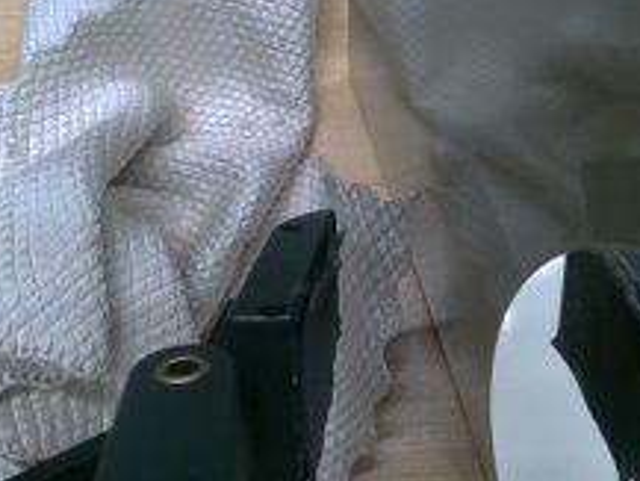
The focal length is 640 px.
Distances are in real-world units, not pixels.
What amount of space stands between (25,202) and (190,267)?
38 mm

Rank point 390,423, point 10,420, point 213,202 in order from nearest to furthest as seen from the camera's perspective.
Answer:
point 10,420, point 390,423, point 213,202

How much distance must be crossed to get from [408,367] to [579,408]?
42mm

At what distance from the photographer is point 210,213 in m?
0.168

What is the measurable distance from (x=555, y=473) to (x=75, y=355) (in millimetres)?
104

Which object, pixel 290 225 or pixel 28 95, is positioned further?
pixel 28 95

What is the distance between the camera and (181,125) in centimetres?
18.4

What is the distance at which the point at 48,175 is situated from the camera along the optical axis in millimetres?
139

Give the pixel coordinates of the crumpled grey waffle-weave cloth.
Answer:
[104,184]

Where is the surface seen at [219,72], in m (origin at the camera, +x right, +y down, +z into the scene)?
(-0.028, -0.048, 0.187)

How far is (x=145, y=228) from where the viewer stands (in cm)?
14.8

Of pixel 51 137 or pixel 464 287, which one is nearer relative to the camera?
pixel 464 287

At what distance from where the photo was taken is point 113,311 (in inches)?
5.33

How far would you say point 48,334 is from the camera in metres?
0.124

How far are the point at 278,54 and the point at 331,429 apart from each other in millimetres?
103

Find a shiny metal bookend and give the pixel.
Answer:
[588, 81]

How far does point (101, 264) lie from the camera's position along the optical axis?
0.130 meters

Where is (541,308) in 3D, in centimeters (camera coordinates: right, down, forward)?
(5.7, 1.7, 15.9)

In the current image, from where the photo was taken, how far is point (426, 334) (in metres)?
0.157
